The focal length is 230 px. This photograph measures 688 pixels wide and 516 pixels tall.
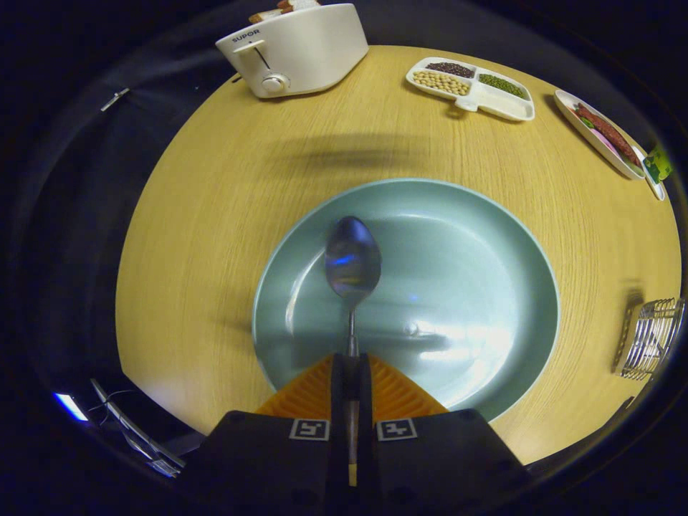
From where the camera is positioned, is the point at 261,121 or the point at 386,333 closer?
the point at 386,333

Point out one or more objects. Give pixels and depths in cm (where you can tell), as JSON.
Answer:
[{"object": "metal spoon", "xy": [352, 266]}, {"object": "wire cutlery holder", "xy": [651, 338]}, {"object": "white toaster", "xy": [294, 50]}, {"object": "pale blue-green round plate", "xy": [484, 244], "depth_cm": 14.6}, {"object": "white divided tray", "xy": [471, 87]}, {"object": "white dish", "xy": [599, 142]}]

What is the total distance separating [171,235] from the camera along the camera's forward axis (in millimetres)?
229

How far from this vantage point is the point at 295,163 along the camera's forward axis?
0.208 meters

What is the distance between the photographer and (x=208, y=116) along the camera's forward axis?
0.287 meters

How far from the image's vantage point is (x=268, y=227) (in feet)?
0.646

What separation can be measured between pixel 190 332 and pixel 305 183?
0.206m

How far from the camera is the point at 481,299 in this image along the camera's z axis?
14.0 cm

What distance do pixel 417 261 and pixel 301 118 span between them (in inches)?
8.95

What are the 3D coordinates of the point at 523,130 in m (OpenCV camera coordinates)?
(0.196, -0.168, 0.164)

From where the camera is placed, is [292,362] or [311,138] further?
[311,138]

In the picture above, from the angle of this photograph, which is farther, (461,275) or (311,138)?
(311,138)

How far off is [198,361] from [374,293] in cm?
19.8

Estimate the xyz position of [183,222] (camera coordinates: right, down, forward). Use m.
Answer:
(-0.189, -0.050, 0.228)

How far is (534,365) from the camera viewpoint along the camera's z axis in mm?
104

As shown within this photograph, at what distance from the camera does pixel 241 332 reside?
0.180 metres

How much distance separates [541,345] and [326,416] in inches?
5.80

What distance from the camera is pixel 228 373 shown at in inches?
6.93
